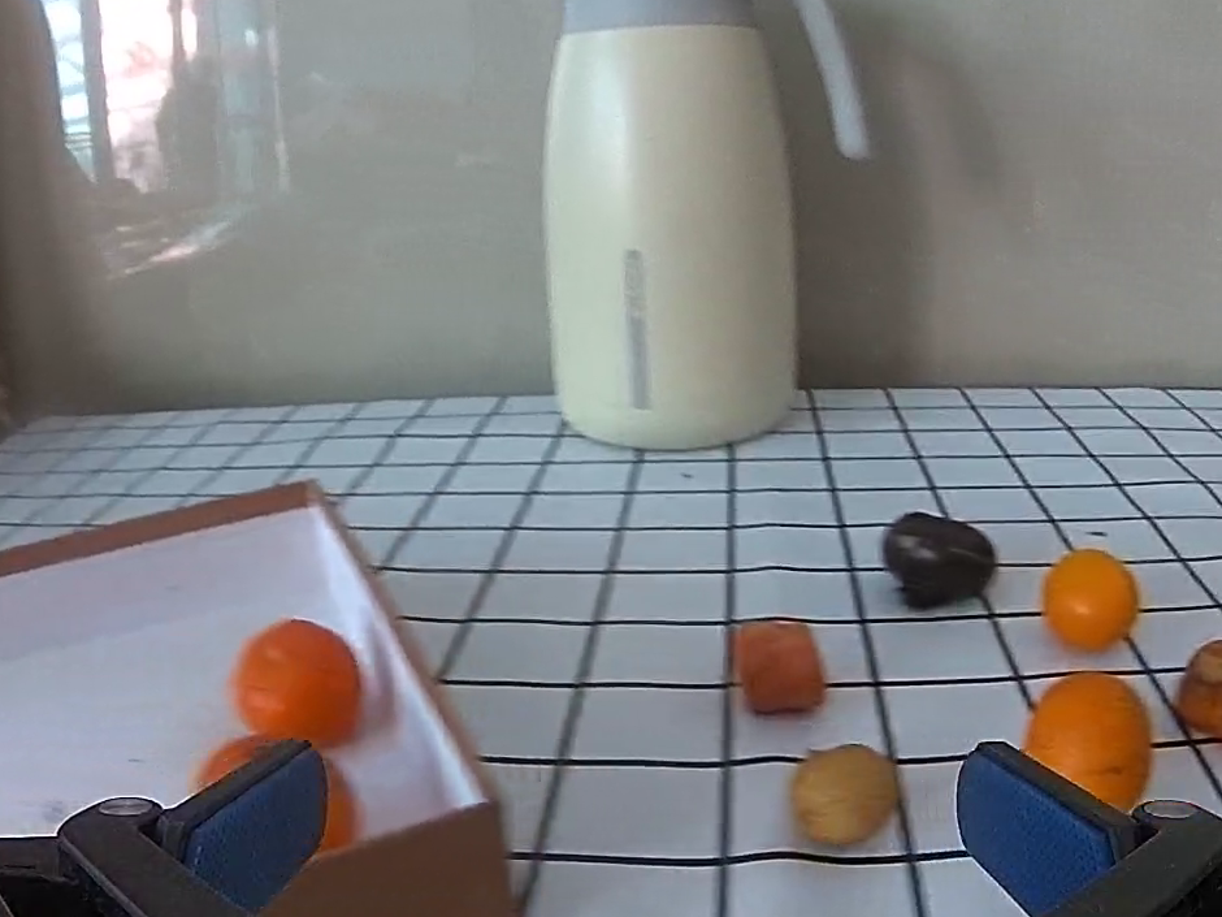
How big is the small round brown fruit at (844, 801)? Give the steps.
Physical size ≈ 2.5 cm
Edges: (844, 745), (844, 846)
Size in pixels = 846 − 745 = 101 px
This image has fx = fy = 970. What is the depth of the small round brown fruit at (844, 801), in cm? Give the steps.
Depth = focal length × physical size / size in pixels = 970 × 2.5 / 101 = 24.0 cm
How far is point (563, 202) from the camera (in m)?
0.474
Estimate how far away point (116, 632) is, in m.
0.333
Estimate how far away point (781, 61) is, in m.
0.536
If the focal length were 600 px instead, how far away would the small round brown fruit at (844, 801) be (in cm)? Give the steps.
Depth = focal length × physical size / size in pixels = 600 × 2.5 / 101 = 14.9 cm
